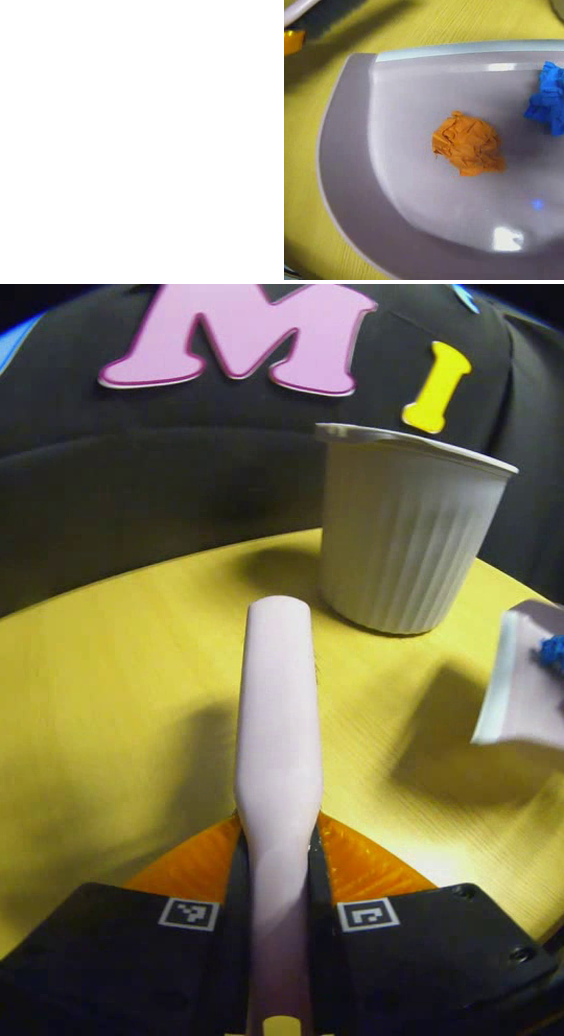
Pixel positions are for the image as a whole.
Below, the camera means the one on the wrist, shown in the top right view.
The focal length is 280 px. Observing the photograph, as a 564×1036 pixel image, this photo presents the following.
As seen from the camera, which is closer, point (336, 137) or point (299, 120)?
point (336, 137)

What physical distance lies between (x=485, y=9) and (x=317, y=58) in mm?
247

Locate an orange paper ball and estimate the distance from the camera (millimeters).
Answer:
(468, 144), 150 millimeters

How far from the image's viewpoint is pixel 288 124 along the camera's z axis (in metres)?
0.34

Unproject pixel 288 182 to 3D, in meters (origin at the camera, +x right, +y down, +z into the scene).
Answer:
(-0.173, 0.055, 0.311)

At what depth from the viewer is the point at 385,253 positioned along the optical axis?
0.380ft

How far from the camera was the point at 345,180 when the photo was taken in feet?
0.46

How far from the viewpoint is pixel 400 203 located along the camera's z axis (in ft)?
0.52

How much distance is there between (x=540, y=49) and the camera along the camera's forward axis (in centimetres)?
14.3

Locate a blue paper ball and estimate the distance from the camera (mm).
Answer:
(560, 98), 135 mm

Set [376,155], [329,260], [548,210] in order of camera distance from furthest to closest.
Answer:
[329,260]
[376,155]
[548,210]

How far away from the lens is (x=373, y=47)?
13.36 inches

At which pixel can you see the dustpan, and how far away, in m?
[514,176], 0.141 m

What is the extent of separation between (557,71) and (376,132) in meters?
0.12

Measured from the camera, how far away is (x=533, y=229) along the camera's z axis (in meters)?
0.13

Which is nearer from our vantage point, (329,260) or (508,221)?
(508,221)

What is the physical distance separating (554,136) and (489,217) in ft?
0.20

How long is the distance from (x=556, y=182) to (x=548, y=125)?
1.44 inches

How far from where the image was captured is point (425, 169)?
0.519 ft

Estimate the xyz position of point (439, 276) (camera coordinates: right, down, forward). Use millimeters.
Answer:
(3, 70, 112)
